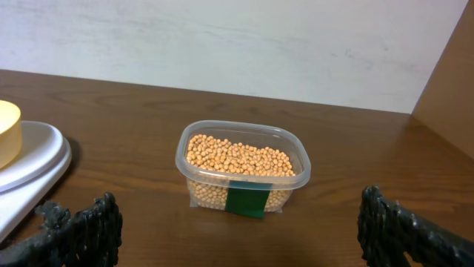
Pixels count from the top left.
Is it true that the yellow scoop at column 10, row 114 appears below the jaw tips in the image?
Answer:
no
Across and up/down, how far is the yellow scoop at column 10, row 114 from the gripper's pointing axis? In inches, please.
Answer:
left by 10.2 in, down by 0.9 in
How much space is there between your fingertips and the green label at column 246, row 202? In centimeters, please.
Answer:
18.8 cm
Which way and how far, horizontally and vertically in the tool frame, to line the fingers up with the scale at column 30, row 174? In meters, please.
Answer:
left by 0.230 m, down by 0.083 m
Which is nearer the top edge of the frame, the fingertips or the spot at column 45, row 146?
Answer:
the spot at column 45, row 146
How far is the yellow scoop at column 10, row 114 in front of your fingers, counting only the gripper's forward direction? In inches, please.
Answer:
7.2 in
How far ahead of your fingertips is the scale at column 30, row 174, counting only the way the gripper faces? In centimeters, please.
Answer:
15.0 cm
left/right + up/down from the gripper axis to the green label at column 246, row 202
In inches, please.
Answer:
right by 0.5 in, down by 4.6 in
